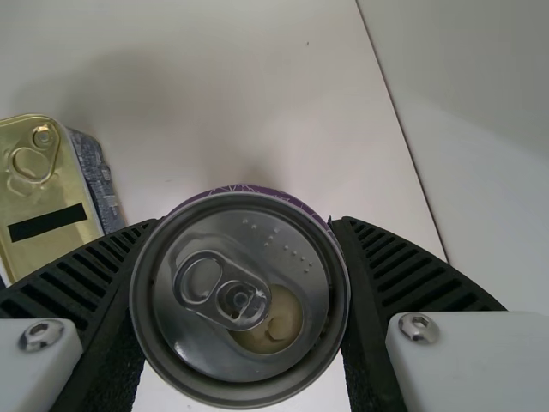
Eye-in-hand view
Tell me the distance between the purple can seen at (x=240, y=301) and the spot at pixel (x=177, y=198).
Around 166 mm.

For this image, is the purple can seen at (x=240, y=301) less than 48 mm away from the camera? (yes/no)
No

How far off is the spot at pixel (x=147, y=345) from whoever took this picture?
That's 82 mm.

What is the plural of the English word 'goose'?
The plural of 'goose' is 'geese'.

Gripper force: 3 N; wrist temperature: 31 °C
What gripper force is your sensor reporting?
It is 3 N.

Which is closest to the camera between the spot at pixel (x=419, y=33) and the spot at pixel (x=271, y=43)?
The spot at pixel (x=419, y=33) is closest.

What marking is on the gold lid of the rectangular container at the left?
It has a solid black rectangular bar on it.

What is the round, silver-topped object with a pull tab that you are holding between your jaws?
Can.

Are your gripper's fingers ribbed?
Yes, the black fingers have rows of ridges along them.

